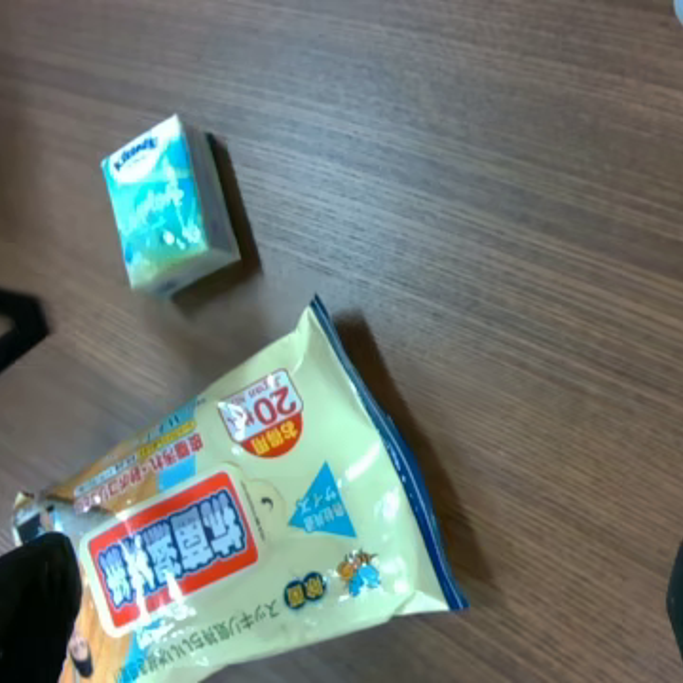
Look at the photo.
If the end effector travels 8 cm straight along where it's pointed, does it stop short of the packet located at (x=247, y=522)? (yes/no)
yes
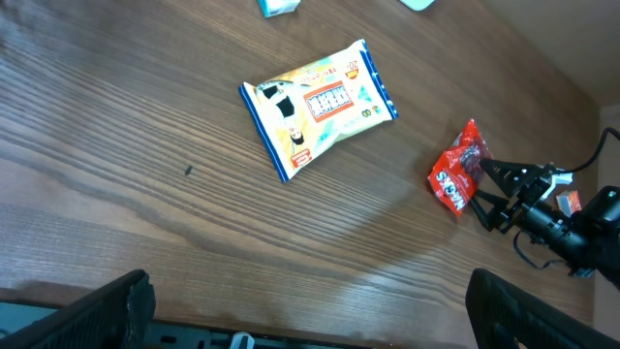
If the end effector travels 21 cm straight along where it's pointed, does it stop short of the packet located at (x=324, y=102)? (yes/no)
yes
